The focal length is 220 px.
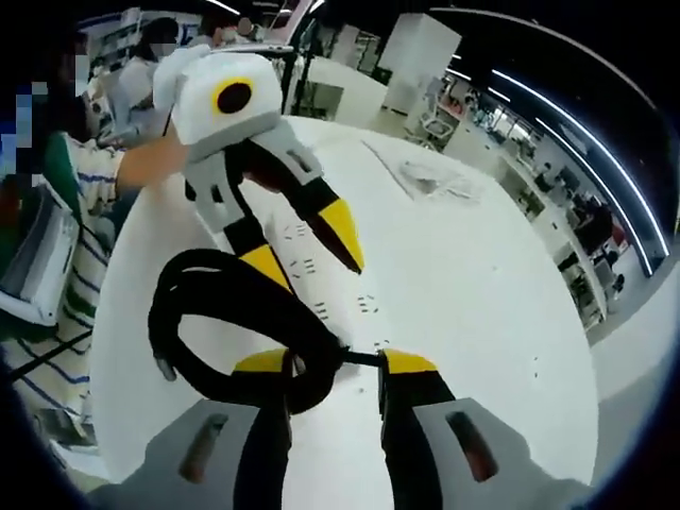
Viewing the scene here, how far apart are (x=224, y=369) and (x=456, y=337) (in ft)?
0.868

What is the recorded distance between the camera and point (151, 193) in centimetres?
23.5

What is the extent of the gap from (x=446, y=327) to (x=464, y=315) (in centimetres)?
4.6

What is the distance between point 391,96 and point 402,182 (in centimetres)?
421.0

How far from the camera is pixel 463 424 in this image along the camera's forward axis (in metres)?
0.046

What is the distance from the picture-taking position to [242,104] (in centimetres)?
10.7

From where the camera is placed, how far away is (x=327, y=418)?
6.20 inches

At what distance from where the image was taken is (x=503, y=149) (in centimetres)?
248.3

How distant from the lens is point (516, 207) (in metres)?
0.718

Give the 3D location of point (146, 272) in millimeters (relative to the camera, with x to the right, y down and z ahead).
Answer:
(-207, 19, 177)

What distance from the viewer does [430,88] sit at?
257.9 cm

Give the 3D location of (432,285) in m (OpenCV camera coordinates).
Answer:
(0.130, 0.042, 0.288)

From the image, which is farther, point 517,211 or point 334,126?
point 517,211

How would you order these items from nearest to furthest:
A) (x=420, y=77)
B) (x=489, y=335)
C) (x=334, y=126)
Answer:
(x=489, y=335) → (x=334, y=126) → (x=420, y=77)

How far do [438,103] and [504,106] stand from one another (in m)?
2.696

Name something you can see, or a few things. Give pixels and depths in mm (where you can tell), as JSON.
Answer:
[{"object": "striped sleeve", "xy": [94, 172]}, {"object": "white desk", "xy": [478, 319], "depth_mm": 276}, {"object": "white power strip", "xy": [367, 305], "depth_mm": 240}, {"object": "cable coil", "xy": [213, 308]}]

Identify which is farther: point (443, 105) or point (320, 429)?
point (443, 105)

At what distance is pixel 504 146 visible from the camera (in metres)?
2.716
